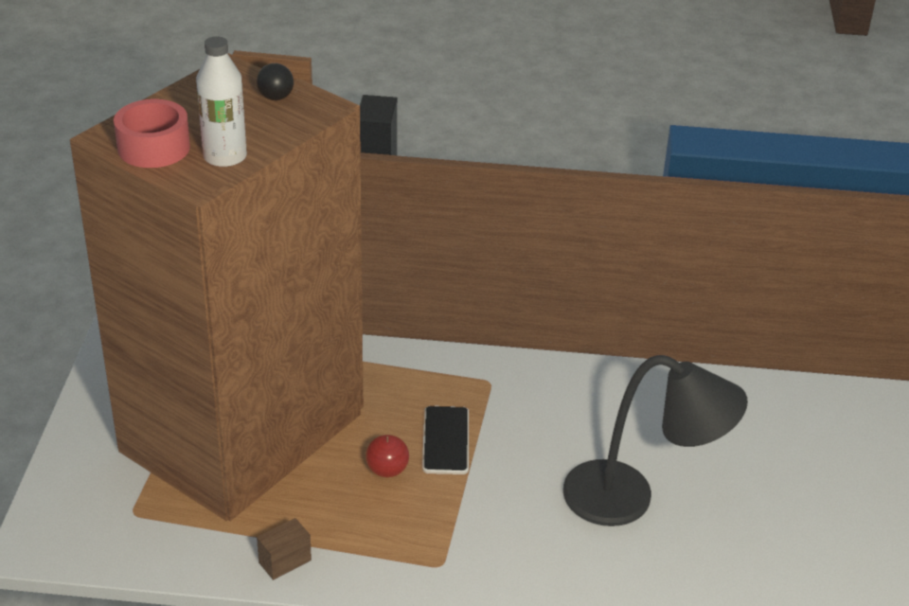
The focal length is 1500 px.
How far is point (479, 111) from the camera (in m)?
4.617
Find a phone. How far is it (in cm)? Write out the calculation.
Pixel: (446, 440)
Edge pixels: (423, 440), (468, 440)
Size in pixels = 468 - 423 = 45 px
Real size ≈ 7.3 cm
Depth = focal length × real size / size in pixels = 1500 × 7.3 / 45 = 243.3 cm
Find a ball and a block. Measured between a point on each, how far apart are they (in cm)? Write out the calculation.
Ball: at (275, 81), depth ≈ 212.5 cm
Block: at (284, 548), depth ≈ 221.2 cm
Offset in the image plane ≈ 67.4 cm
Depth offset = 221.2 - 212.5 = 8.7 cm
Total distance = √(offset in the image plane² + depth offset²) = √(67.4² + 8.7²) = 68.0 cm
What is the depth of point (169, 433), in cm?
229.7
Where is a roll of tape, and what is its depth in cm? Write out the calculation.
Pixel: (151, 133)
Edge pixels: (116, 136), (187, 130)
Size in pixels = √((187 - 116)² + (136 - 130)²) = 71 px
Real size ≈ 9.5 cm
Depth = focal length × real size / size in pixels = 1500 × 9.5 / 71 = 200.7 cm
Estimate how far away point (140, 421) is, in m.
2.338
